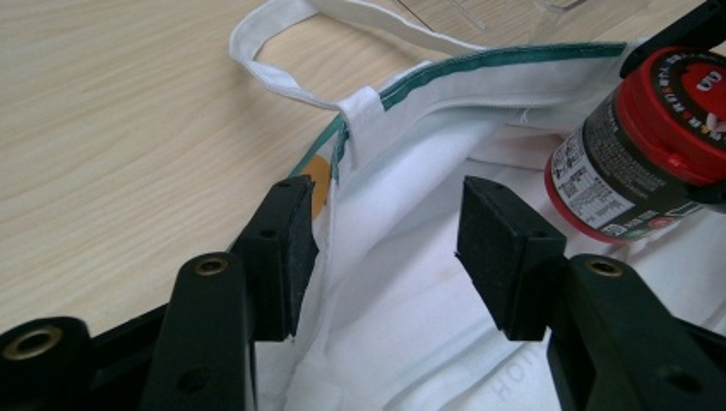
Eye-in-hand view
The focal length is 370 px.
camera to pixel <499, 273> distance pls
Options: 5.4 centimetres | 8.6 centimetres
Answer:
8.6 centimetres
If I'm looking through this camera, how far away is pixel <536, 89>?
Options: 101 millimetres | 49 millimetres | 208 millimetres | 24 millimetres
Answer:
208 millimetres
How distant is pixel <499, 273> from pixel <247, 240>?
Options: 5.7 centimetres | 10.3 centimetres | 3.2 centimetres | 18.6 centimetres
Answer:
5.7 centimetres
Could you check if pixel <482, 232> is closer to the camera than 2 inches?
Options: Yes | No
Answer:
No
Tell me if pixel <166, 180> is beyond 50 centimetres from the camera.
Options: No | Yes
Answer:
No
